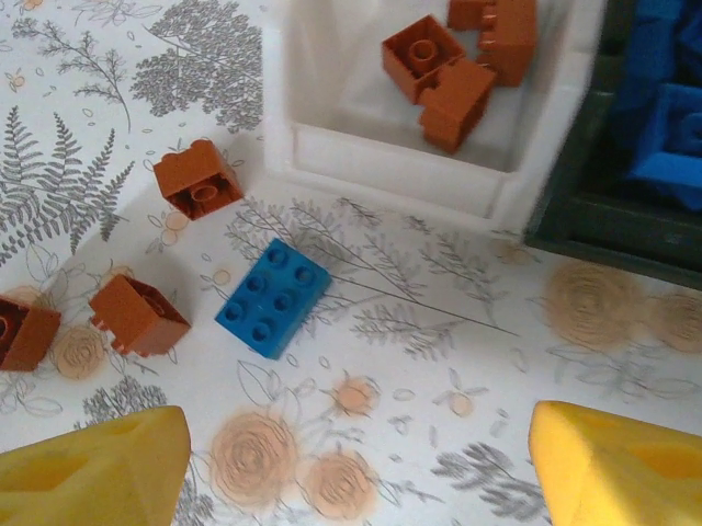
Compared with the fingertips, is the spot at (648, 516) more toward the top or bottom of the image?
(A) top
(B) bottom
B
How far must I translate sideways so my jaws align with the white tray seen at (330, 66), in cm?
1.2 cm to the left
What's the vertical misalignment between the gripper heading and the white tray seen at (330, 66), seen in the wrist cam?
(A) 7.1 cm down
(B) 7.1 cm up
B
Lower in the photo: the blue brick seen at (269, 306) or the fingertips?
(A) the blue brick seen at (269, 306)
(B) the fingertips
B
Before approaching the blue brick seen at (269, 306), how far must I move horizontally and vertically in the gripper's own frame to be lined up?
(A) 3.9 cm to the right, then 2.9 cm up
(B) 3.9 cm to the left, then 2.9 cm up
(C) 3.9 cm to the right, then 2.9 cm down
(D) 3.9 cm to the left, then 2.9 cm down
D
